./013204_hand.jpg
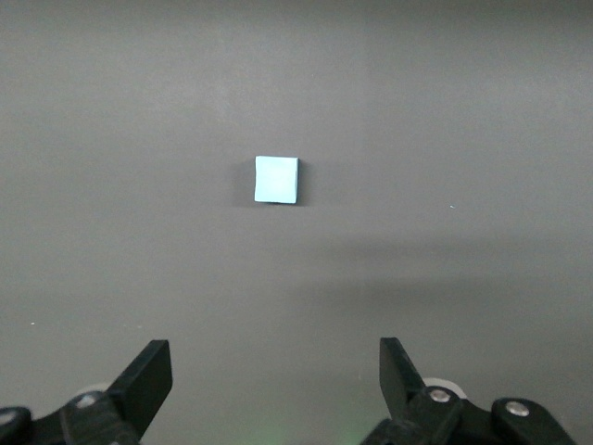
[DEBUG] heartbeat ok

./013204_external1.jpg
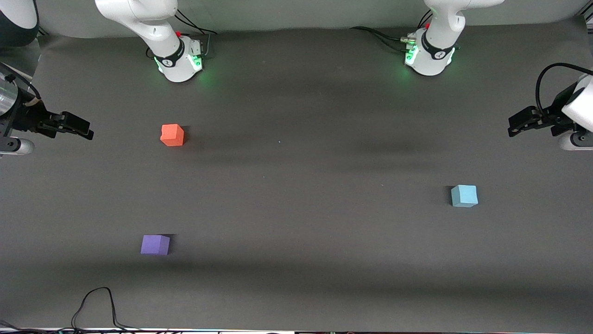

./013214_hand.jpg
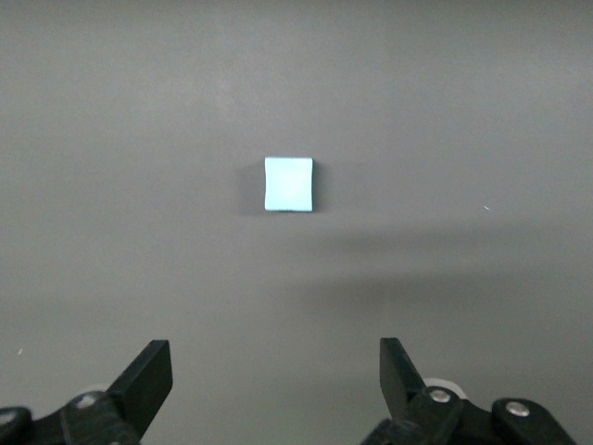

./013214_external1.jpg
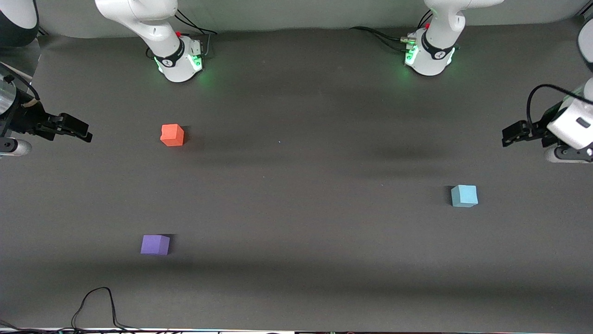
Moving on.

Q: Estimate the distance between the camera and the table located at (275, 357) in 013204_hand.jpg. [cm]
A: 61.8 cm
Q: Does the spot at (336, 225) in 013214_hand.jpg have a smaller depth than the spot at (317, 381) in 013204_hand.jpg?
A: yes
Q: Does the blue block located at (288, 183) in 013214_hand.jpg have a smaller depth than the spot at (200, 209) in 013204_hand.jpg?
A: yes
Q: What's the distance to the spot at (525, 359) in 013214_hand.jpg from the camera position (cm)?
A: 53.3 cm
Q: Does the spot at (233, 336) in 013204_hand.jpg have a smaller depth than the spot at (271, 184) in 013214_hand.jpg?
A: no
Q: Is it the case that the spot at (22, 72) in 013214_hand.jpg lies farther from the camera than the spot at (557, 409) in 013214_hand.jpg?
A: no
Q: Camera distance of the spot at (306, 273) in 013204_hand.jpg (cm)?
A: 58.7 cm
